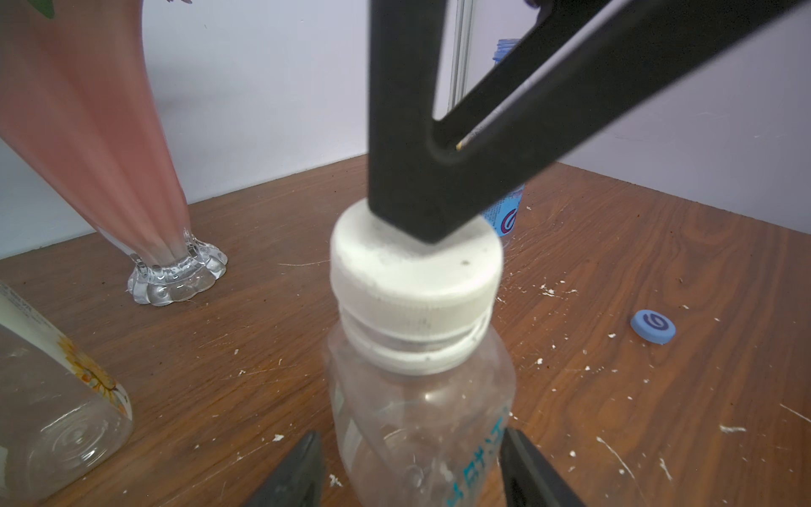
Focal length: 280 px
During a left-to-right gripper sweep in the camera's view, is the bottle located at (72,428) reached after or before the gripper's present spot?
before
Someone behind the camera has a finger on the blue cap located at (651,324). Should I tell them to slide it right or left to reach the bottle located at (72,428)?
left
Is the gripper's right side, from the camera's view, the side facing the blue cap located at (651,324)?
yes
